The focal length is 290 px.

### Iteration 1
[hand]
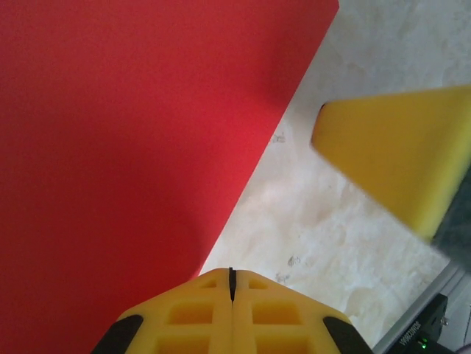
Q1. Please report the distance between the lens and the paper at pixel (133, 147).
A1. About 3.4 in from the camera.


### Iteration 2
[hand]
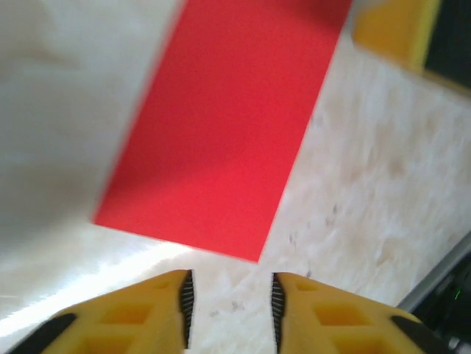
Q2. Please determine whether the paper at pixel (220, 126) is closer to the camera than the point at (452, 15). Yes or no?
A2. No.

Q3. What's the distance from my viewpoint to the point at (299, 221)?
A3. 7.7 in from the camera.

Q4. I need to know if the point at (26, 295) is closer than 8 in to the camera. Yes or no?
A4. Yes.

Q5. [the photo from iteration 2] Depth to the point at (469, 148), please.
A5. It's about 13.7 in away.

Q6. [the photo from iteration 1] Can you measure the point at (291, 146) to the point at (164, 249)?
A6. Roughly 3.0 in in a straight line.

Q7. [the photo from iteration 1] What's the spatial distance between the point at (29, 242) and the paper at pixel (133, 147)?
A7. They're about 1.5 in apart.

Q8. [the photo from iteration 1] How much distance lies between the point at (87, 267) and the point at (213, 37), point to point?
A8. It's about 3.3 in.

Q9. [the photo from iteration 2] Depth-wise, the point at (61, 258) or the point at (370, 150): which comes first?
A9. The point at (61, 258) is closer to the camera.

